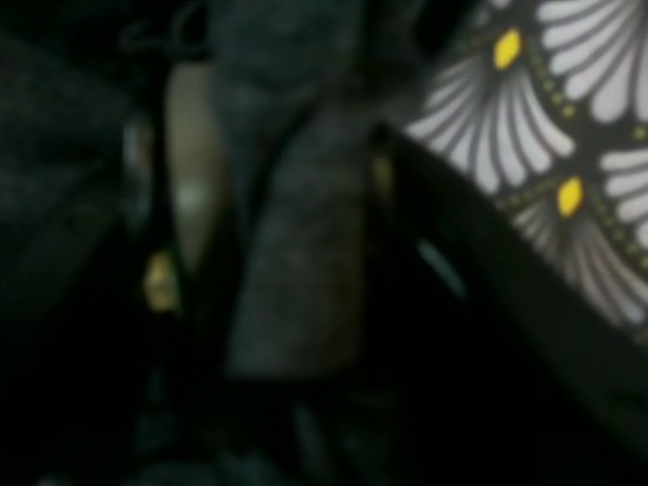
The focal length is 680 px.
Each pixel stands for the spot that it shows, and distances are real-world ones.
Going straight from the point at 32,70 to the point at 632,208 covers 10.0 centimeters.
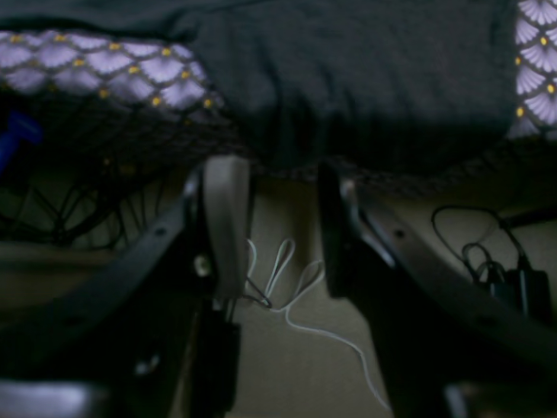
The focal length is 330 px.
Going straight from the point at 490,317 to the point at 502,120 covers 21.6 centimeters.
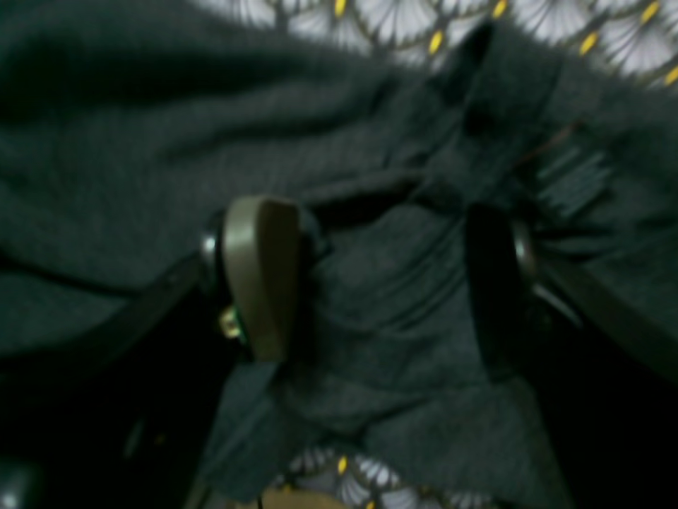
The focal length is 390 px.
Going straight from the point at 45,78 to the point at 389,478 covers 18.2 centimeters.
